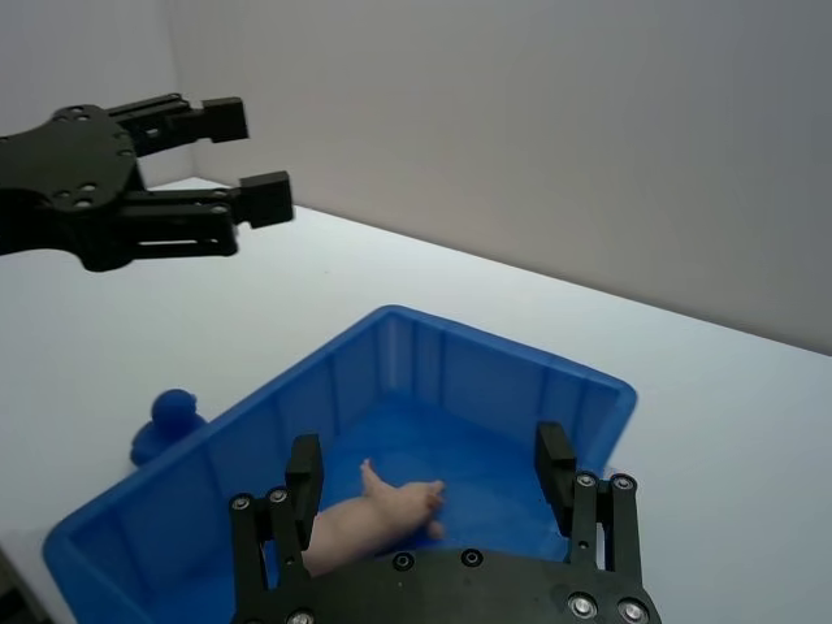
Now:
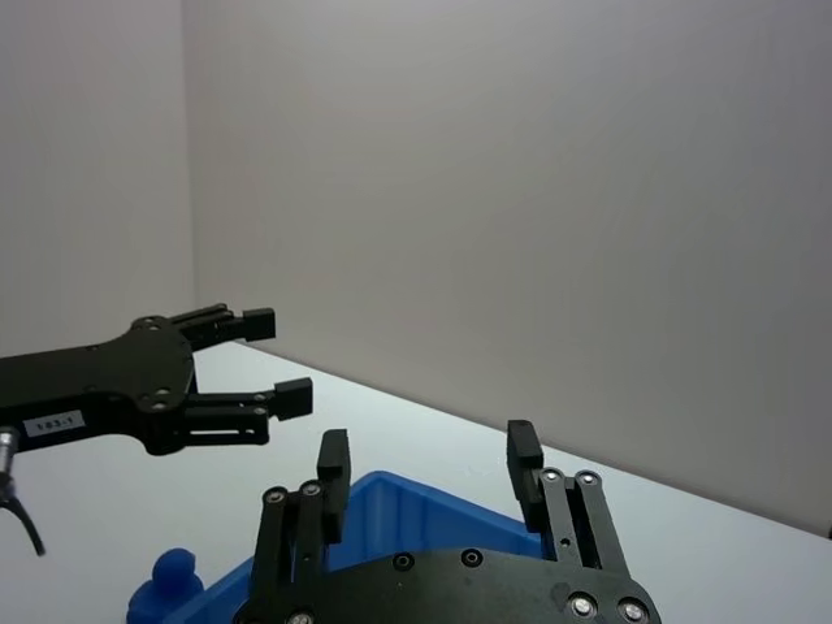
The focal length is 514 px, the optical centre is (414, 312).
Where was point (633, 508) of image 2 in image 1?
[672, 343]
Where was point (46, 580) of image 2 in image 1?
[52, 422]
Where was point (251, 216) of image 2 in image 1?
[235, 33]
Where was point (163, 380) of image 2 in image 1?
[90, 175]
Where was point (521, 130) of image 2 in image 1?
out of view
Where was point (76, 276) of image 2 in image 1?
[44, 112]
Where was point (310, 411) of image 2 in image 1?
[289, 217]
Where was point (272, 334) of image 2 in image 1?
[244, 134]
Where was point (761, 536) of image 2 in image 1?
[813, 368]
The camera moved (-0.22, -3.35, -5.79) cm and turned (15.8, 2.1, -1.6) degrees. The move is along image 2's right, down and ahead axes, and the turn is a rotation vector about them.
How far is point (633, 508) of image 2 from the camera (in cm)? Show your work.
In image 1: (672, 343)
Lens distortion: small
Corrected for the turn = (672, 343) rotated by (-15.8, -2.1, 1.6) degrees = (660, 497)
Shift in x = 660 - 633 = 27 px
Pixels from centre = 660 - 414 = 246 px
Depth = (focal length * move right - pixels from centre * move ahead) / shift = (514 * (-0.22) - 246 * (-5.79)) / 27 = (-113.08 - (-1424.34)) / 27 = 1311.26 / 27 = 48.6 cm
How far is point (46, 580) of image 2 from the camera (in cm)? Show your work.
In image 1: (52, 422)
Lens distortion: small
Corrected for the turn = (52, 422) rotated by (-15.8, -2.1, 1.6) degrees = (-23, 577)
Shift in x = -23 - 46 = -69 px
Pixels from centre = -23 - 414 = -437 px
Depth = (focal length * move right - pixels from centre * move ahead) / shift = (514 * (-0.22) - (-437) * (-5.79)) / (-69) = (-113.08 - 2530.23) / (-69) = -2643.31 / (-69) = 38.3 cm
